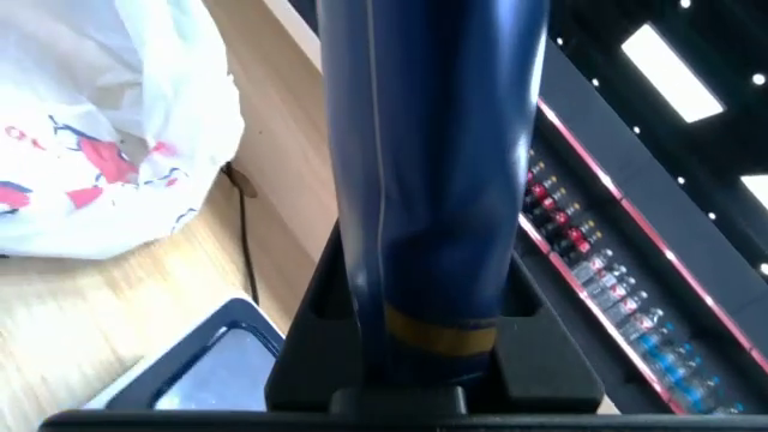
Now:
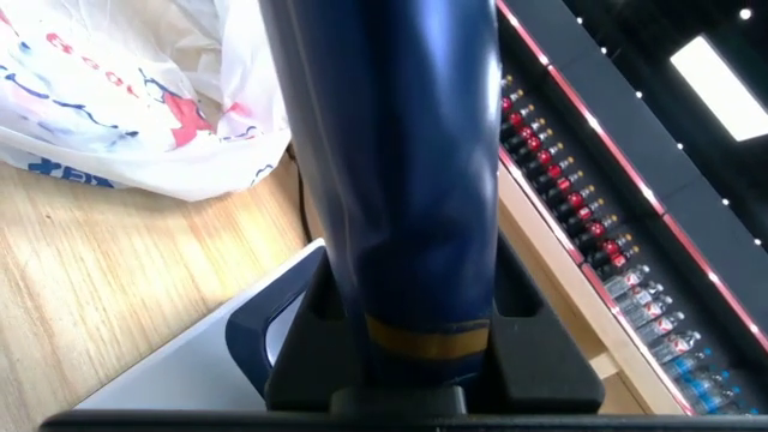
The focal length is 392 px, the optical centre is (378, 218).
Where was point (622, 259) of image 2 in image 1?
[586, 245]
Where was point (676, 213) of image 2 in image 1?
[633, 197]
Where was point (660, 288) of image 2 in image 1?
[623, 270]
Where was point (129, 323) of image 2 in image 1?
[23, 402]
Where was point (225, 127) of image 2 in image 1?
[147, 170]
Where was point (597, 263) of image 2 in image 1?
[563, 251]
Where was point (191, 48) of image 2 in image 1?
[114, 85]
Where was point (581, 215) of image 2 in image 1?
[545, 205]
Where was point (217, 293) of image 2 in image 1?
[136, 347]
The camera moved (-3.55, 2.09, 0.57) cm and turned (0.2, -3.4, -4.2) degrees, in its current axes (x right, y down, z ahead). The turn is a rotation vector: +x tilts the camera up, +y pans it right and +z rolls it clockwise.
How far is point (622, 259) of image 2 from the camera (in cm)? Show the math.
Same point in image 1: (586, 245)
Lens distortion: small
With the camera's turn undone = (586, 245) rotated by (-0.2, 3.4, 4.2) degrees = (614, 264)
Disparity in x = 614 - 622 = -8 px, too small to triangulate
Depth ≈ 181.1 cm
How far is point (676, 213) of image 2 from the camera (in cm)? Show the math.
Same point in image 1: (633, 197)
Lens distortion: small
With the camera's turn undone = (633, 197) rotated by (-0.2, 3.4, 4.2) degrees = (668, 218)
Disparity in x = 668 - 676 = -8 px, too small to triangulate
Depth ≈ 182.2 cm
